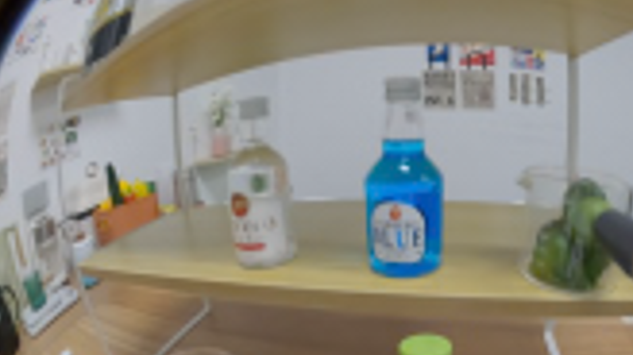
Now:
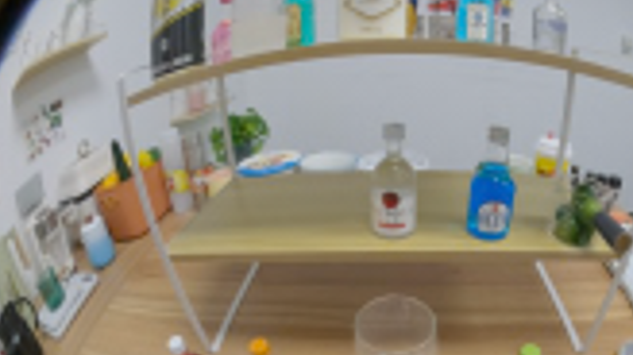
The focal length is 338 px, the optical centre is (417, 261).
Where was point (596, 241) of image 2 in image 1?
[609, 280]
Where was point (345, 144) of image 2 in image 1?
hidden
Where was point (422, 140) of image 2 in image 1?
hidden
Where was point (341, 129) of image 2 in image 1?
hidden
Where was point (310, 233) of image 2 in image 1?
[181, 257]
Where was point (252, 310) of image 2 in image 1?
out of view
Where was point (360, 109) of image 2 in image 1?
hidden
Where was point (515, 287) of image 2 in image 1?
out of view
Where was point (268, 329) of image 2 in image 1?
out of view
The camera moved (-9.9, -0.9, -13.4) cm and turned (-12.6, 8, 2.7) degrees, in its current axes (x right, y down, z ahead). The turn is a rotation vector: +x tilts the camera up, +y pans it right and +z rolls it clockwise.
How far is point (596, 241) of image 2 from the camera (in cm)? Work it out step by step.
In image 1: (609, 280)
Lens distortion: too large to triangulate
Depth ~ 30.5 cm
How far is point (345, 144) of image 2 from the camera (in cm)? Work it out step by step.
In image 1: hidden, so can't triangulate
Depth ~ 200.6 cm
